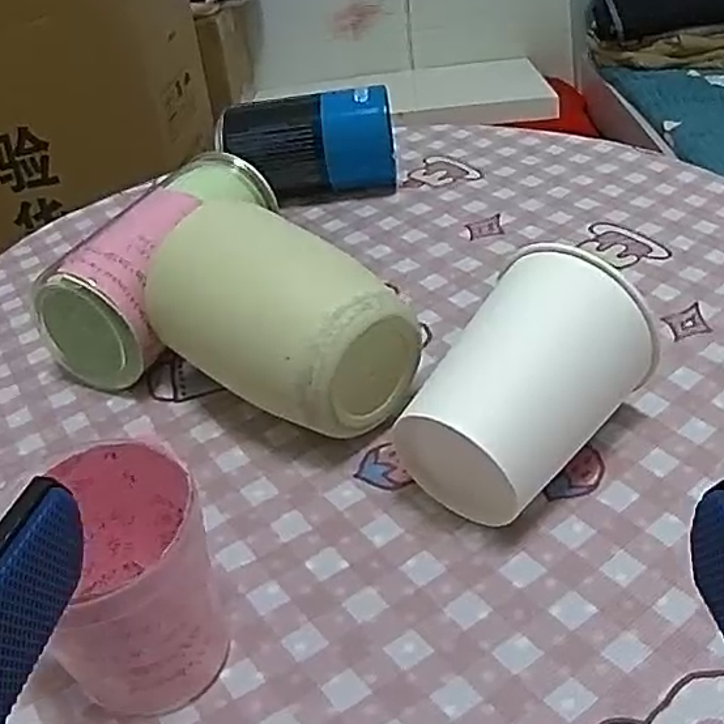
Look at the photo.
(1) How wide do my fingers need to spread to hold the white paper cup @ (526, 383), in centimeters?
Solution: 6.0 centimeters
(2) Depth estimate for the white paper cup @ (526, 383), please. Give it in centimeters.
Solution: 26.2 centimeters
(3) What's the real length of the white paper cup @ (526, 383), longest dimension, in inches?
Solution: 4.1 inches
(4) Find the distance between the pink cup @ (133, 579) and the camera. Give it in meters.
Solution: 0.187 meters
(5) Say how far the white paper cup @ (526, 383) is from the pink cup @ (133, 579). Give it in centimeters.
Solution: 14.0 centimeters
